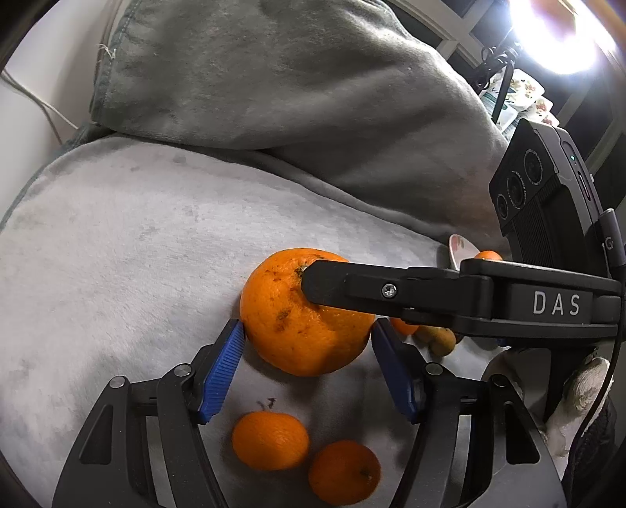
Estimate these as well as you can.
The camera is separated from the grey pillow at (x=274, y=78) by 6.5 inches.
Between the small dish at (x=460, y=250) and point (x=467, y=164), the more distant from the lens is the small dish at (x=460, y=250).
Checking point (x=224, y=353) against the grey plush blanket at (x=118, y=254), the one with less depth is point (x=224, y=353).
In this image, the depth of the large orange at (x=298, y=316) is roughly 4.0 inches.
